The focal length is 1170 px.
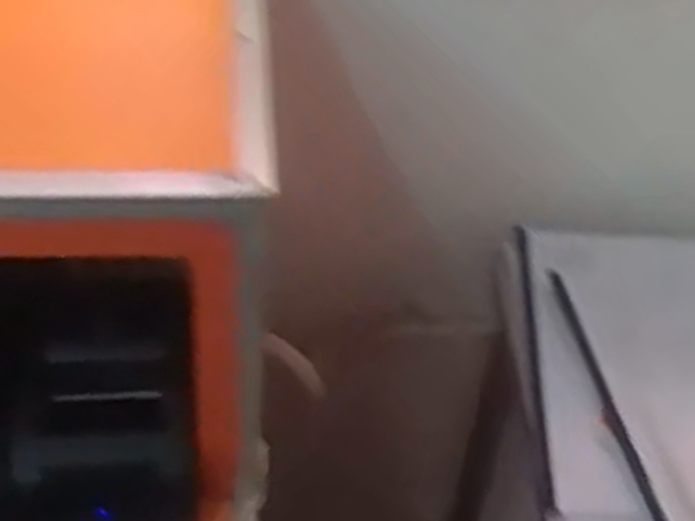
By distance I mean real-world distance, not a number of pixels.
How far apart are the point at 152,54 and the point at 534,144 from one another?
41.7 centimetres

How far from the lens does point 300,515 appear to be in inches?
59.66

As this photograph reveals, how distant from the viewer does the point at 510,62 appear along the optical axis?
97.8cm

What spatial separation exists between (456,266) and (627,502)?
31.7 centimetres

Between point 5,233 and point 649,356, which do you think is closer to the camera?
point 5,233

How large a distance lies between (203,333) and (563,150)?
1.431 ft

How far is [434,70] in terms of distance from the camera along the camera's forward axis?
967 mm

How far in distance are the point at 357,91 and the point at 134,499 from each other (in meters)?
0.37

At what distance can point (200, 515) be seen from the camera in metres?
0.83

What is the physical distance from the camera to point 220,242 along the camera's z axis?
713 mm

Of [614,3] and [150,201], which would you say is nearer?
[150,201]

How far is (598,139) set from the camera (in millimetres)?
1055

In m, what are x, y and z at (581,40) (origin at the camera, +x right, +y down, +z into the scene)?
(0.197, -0.186, 0.983)

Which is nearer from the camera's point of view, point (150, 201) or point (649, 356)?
point (150, 201)

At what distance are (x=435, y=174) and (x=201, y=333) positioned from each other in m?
0.36

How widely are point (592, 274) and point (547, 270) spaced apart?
0.127ft

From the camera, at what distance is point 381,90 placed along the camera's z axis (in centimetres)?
96.6

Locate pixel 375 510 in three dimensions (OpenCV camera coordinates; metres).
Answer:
(0.037, 0.326, 1.522)

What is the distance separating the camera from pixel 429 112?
3.277 feet

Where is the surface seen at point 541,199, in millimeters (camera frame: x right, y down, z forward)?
(181, -56, 1086)

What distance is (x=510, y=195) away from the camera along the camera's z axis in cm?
107.7
